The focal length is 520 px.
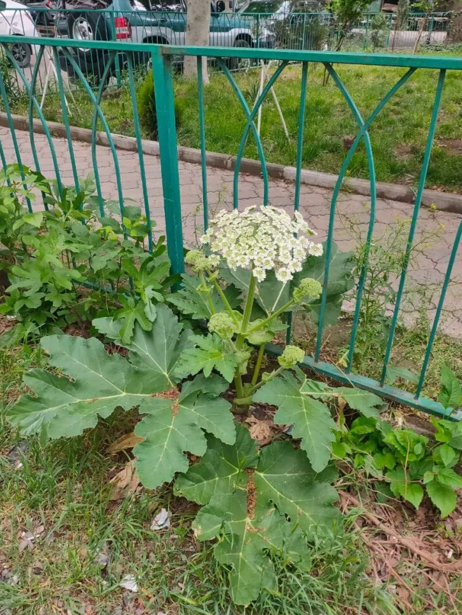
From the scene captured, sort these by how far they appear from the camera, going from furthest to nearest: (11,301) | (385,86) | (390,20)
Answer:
1. (390,20)
2. (385,86)
3. (11,301)

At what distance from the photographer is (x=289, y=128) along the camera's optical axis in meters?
6.81

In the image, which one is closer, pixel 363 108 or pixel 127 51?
pixel 127 51

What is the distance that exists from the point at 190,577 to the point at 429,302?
1730 millimetres

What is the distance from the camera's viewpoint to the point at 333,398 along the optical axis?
2.26m

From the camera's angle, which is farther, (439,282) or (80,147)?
(80,147)

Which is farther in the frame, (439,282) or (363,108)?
(363,108)

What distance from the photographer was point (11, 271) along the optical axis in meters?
2.78

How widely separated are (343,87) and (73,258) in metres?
1.56

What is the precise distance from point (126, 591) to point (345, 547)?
2.50 feet

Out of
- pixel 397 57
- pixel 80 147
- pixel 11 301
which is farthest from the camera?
pixel 80 147

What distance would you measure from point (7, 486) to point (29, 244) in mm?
1125

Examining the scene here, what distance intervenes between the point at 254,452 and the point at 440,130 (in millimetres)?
6284

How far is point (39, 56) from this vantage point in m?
2.73

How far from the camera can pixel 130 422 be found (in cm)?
238

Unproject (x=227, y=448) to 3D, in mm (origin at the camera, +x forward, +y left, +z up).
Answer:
(1992, 14, -541)

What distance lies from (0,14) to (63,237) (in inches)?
430

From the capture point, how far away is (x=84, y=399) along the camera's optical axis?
2089 millimetres

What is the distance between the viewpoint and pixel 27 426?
6.58 ft

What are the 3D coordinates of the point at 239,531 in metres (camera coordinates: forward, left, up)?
(1.78, -0.03, -0.77)

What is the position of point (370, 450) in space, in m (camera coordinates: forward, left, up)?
(2.13, -0.57, -0.58)

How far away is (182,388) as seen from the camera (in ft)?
6.84

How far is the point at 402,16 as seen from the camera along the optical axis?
17.9 m
